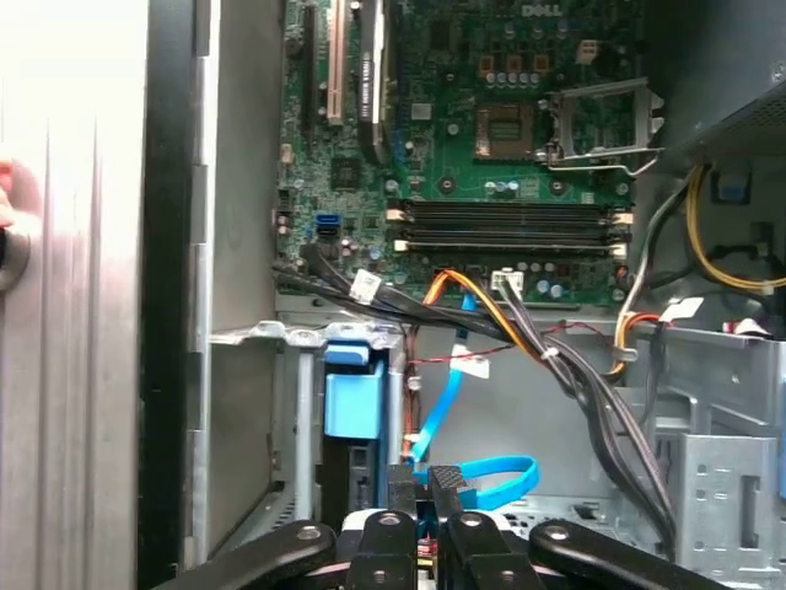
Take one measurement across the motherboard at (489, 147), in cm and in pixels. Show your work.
Physical size ≈ 25.0 cm
Opposite edges: (281, 139), (656, 155)
Size in the image = √((656 − 281)² + (155 − 139)²) = 375 px
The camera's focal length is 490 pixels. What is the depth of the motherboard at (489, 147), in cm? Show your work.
Distance = focal length × physical size / size in the image = 490 × 25.0 / 375 = 32.7 cm
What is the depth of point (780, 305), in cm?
31.8
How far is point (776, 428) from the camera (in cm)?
18.6
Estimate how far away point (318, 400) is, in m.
0.21
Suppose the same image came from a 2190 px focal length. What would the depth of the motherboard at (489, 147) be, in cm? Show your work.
Distance = focal length × physical size / size in the image = 2190 × 25.0 / 375 = 146.0 cm
